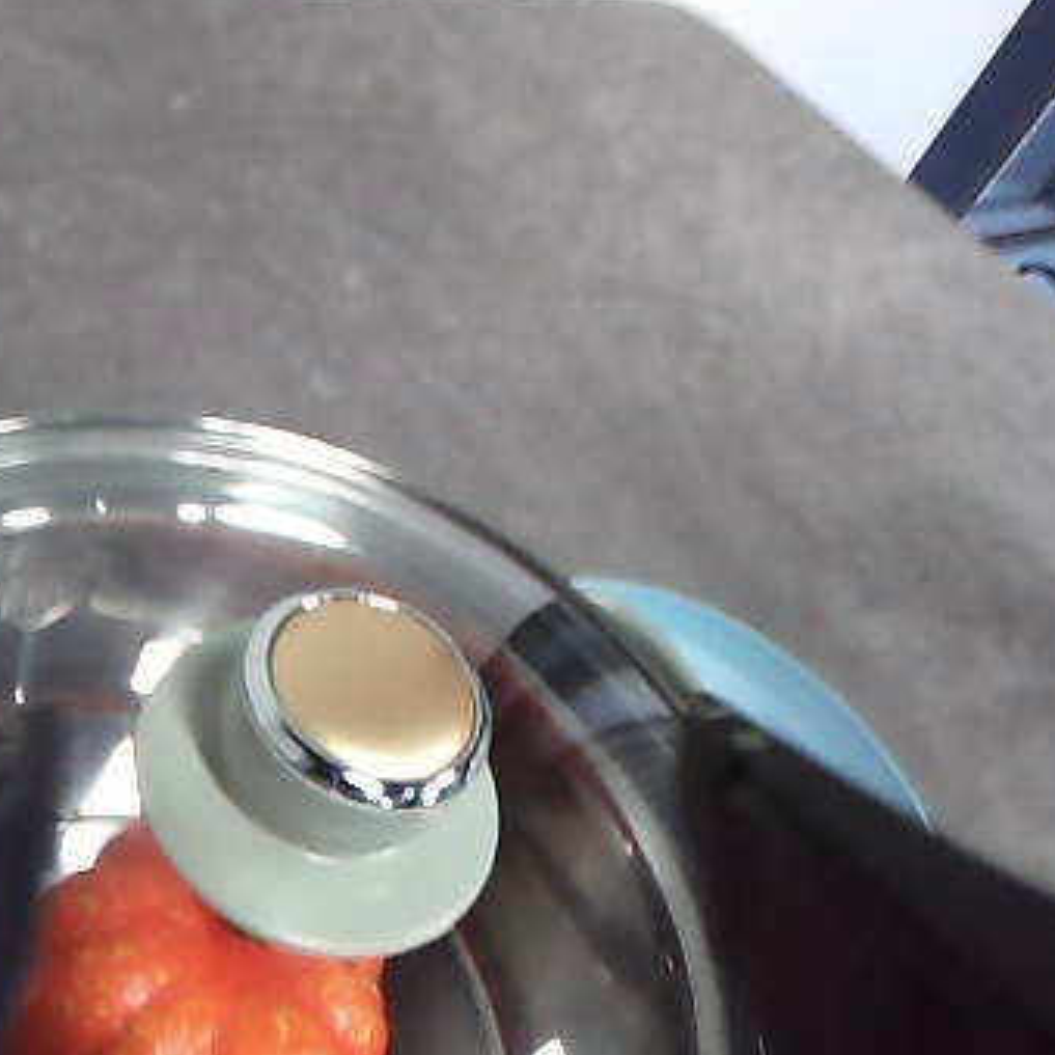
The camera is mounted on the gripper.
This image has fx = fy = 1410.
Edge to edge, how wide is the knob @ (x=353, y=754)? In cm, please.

About 5.8 cm

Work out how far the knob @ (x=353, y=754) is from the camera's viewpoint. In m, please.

About 0.229 m

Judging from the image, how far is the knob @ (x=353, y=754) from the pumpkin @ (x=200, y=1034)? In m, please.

About 0.086 m

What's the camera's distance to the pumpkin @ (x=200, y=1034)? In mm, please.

About 277 mm

